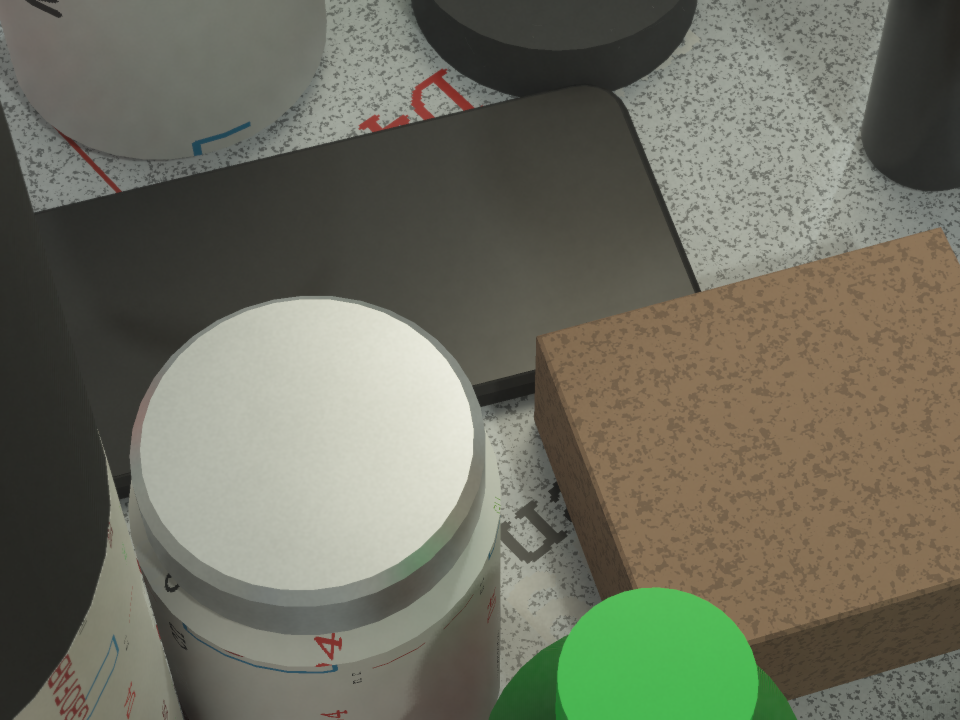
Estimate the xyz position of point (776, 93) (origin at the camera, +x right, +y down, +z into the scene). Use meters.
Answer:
(0.070, -0.063, 0.562)

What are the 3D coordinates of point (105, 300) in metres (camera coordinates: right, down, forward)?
(-0.083, -0.013, 0.523)

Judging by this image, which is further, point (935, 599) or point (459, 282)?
point (459, 282)

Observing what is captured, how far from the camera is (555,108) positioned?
0.55 metres

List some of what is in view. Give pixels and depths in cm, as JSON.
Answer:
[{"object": "jar", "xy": [319, 519], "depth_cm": 38.9}]

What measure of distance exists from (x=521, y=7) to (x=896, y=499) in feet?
0.52

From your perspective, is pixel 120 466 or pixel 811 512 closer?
pixel 811 512

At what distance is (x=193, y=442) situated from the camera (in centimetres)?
39.6

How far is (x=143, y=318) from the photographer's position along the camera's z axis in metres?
0.52

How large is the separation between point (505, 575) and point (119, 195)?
127 millimetres

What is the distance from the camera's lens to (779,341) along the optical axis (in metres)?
0.48

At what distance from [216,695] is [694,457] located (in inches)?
4.31

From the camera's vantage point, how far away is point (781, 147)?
21.80 inches

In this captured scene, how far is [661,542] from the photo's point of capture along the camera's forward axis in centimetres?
46.0

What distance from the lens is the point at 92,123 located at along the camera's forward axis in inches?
21.20

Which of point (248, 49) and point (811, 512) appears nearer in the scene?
point (811, 512)

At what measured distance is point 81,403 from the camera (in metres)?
0.31
